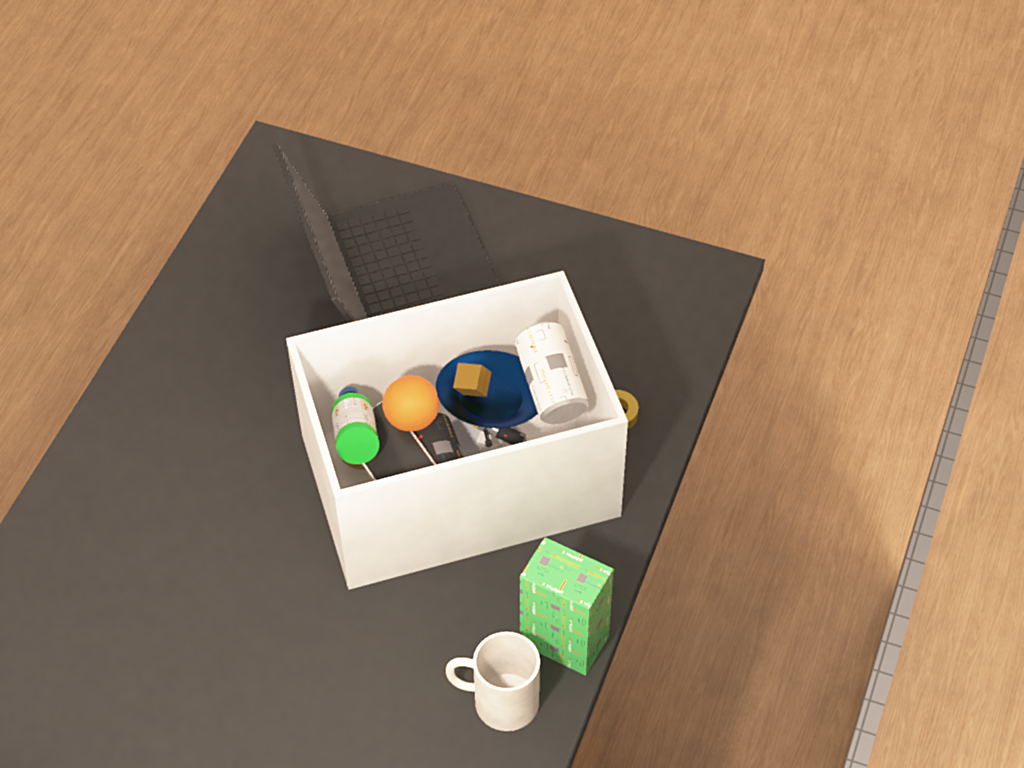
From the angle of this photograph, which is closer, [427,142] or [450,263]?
[450,263]

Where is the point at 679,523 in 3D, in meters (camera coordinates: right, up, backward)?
(0.308, -0.256, -3.503)

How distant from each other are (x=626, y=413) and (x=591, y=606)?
42.5cm

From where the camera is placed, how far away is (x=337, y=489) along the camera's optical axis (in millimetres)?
2345

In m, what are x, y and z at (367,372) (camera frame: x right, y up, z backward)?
(-0.196, 0.016, -2.582)

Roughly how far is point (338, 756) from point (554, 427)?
570 mm

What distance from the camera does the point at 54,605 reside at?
2.503m

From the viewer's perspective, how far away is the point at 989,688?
329.6 centimetres

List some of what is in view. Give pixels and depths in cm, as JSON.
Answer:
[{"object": "bottle", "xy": [354, 427], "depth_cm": 243.8}, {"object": "block", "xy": [472, 379], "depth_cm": 248.8}]

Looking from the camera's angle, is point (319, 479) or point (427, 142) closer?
point (319, 479)

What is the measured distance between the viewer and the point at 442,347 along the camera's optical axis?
2589mm

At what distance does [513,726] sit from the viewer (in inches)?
93.78

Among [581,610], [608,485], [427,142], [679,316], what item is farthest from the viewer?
[427,142]

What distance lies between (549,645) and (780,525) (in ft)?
3.823

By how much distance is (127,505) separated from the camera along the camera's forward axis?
2596 millimetres

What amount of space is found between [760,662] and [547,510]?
96.0 cm

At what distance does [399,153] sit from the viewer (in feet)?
13.348

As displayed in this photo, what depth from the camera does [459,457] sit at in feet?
8.257
